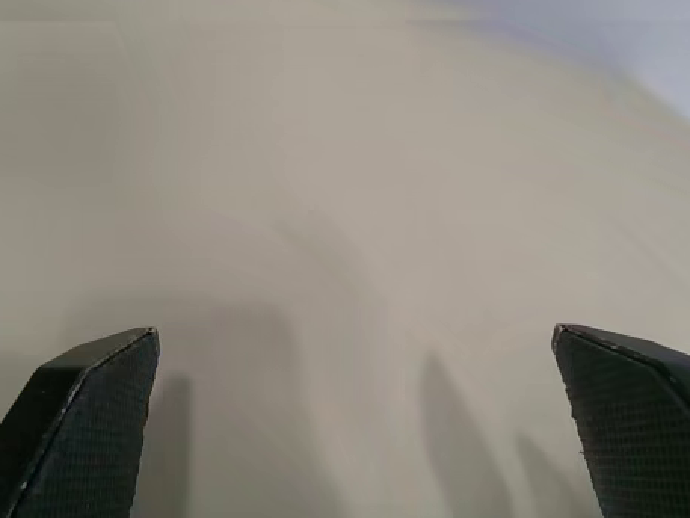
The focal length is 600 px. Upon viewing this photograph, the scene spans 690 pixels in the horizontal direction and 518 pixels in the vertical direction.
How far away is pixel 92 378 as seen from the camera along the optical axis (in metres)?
0.073

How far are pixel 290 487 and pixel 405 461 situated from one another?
1.17 inches

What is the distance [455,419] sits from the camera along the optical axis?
0.148 m

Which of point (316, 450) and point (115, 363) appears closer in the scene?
point (115, 363)

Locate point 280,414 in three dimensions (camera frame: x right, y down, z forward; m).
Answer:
(-0.014, 0.034, 0.127)

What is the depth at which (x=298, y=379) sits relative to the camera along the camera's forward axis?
136 mm

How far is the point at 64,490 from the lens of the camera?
2.52 inches

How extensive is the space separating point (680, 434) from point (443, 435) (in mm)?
77

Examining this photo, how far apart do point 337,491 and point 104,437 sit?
5.7 centimetres

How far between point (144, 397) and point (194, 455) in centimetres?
2.4

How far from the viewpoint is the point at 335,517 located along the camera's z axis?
0.372 ft

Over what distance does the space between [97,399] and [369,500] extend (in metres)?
0.066

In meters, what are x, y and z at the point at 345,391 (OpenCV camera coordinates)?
(0.000, 0.031, 0.140)

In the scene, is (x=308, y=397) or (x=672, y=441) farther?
(x=308, y=397)

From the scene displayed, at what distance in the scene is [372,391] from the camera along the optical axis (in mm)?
143

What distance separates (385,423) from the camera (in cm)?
13.8

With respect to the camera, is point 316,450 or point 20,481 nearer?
point 20,481

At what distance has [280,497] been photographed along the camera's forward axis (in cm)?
11.2

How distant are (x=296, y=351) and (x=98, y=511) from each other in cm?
7.3

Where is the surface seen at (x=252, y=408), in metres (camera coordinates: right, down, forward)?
(-0.019, 0.032, 0.125)

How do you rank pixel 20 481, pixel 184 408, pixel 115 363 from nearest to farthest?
pixel 20 481
pixel 115 363
pixel 184 408

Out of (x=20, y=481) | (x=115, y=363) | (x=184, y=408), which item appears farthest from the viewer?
(x=184, y=408)

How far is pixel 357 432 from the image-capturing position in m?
0.132
